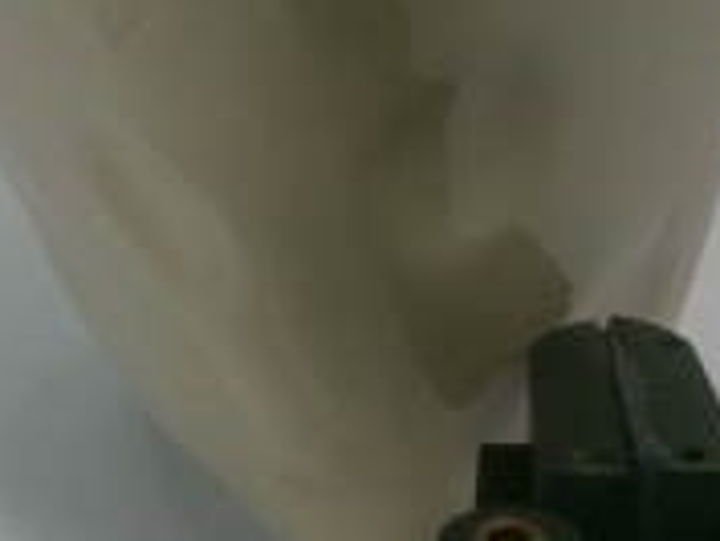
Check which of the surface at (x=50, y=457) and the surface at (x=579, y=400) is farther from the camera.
surface at (x=50, y=457)
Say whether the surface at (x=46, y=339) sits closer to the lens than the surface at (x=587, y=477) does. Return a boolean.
false
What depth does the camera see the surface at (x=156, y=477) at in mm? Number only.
157
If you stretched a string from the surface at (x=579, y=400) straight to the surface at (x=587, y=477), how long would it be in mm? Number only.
14
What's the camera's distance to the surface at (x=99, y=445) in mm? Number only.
163
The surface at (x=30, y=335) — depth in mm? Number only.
181
